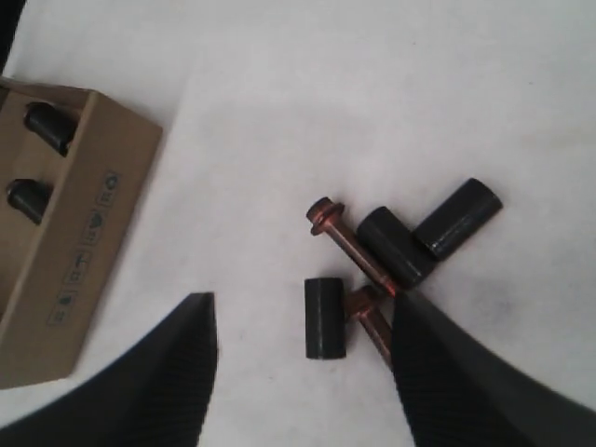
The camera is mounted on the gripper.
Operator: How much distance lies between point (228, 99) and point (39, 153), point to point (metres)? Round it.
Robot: 0.14 m
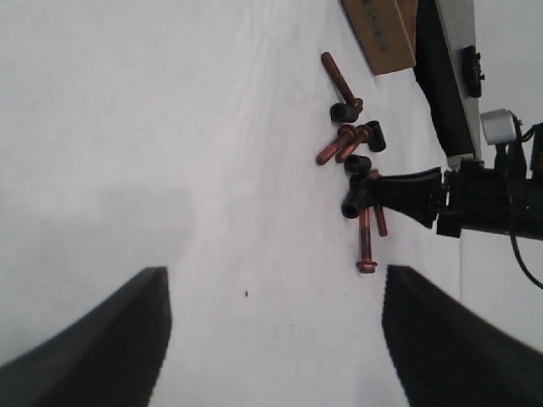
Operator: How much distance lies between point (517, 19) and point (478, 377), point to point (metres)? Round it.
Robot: 1.30 m
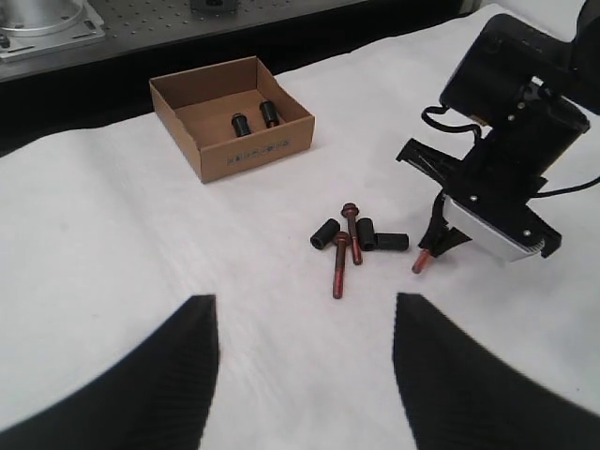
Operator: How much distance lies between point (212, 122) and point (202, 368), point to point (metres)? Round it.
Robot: 0.52 m
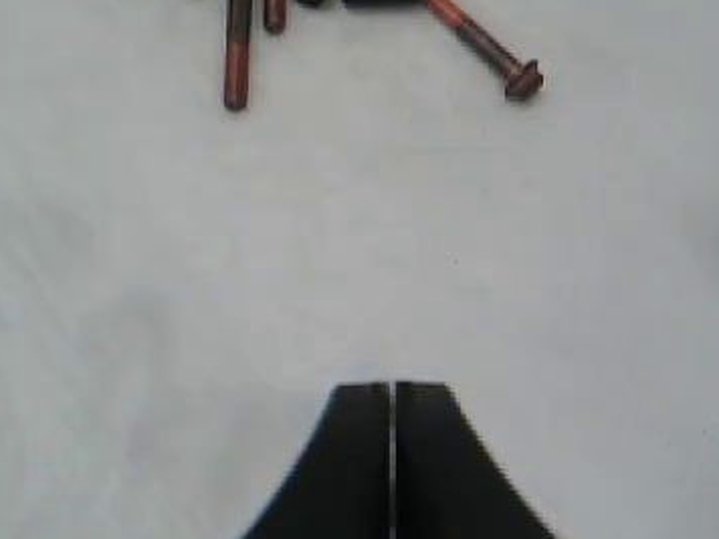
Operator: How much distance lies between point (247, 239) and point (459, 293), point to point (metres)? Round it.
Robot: 0.08 m
